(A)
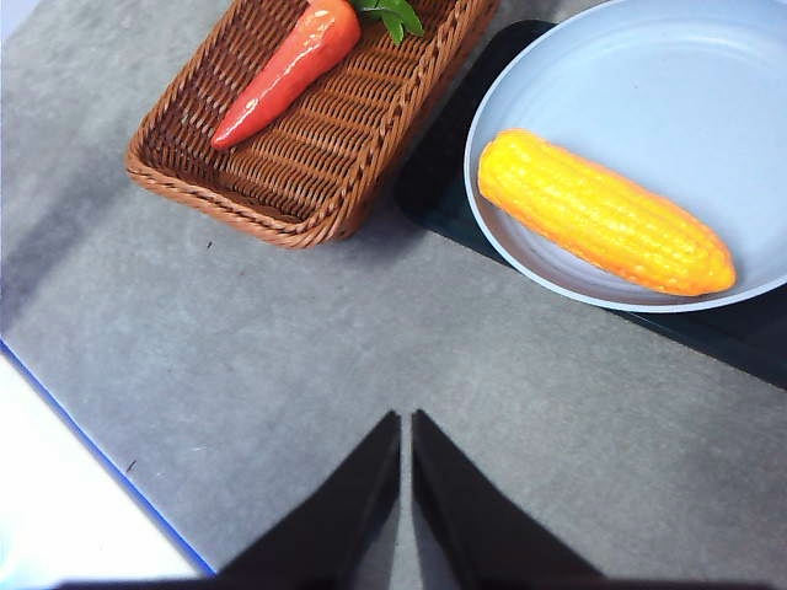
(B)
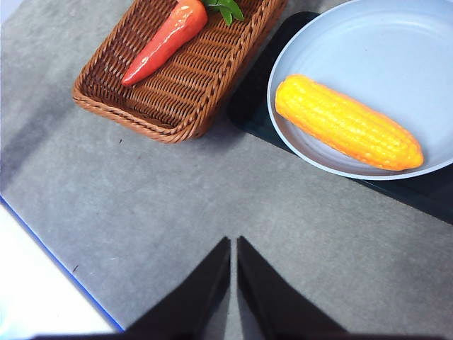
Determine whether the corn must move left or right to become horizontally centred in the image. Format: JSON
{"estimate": "left"}

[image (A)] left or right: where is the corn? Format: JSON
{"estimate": "right"}

